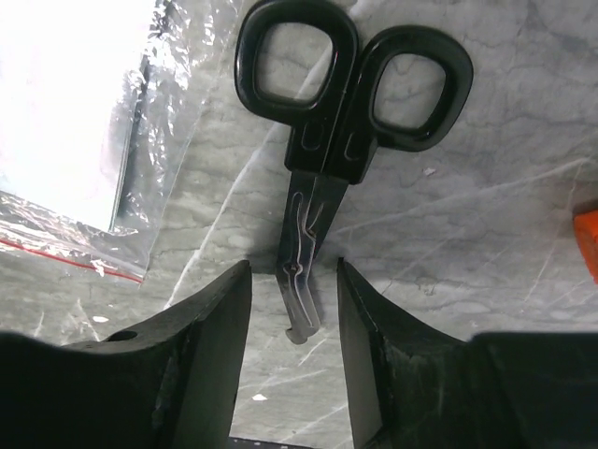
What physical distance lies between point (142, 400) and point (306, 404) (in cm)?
19.8

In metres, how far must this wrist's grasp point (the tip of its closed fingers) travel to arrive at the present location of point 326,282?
0.017

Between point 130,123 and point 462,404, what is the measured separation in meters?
0.114

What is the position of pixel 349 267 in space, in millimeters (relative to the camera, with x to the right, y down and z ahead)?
(16, 16, 132)

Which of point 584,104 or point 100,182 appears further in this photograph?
point 100,182

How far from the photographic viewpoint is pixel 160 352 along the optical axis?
2.34 inches

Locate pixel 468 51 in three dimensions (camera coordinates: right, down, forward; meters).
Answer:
(0.042, -0.044, 0.095)

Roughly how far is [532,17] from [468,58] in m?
0.016

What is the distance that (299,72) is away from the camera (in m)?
0.101

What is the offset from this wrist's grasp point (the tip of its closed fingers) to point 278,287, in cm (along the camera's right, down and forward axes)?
(-0.7, 1.0, 1.0)

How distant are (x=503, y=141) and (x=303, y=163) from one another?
0.061m

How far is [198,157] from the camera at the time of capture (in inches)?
4.73

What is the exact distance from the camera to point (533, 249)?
0.449 ft

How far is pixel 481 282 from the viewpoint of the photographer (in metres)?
0.150

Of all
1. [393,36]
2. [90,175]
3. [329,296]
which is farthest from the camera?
[329,296]

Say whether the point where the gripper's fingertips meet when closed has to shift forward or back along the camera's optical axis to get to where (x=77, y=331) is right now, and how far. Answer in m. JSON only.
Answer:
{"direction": "forward", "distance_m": 0.045}

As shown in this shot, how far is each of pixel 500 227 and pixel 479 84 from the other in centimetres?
5.5

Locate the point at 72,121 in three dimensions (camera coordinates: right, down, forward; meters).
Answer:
(-0.071, -0.031, 0.110)

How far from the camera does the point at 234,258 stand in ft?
0.491

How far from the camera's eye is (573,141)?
108mm

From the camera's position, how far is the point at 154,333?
76 millimetres

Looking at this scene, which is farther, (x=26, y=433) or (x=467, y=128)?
(x=467, y=128)

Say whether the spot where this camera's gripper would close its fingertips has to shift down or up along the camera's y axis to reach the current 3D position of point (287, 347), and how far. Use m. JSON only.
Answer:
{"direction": "down", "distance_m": 0.046}

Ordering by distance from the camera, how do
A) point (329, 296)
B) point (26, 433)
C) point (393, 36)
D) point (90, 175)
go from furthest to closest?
point (329, 296) → point (90, 175) → point (393, 36) → point (26, 433)

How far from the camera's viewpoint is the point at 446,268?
0.146 m

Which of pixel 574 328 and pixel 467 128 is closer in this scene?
pixel 467 128

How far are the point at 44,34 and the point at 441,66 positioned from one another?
105mm
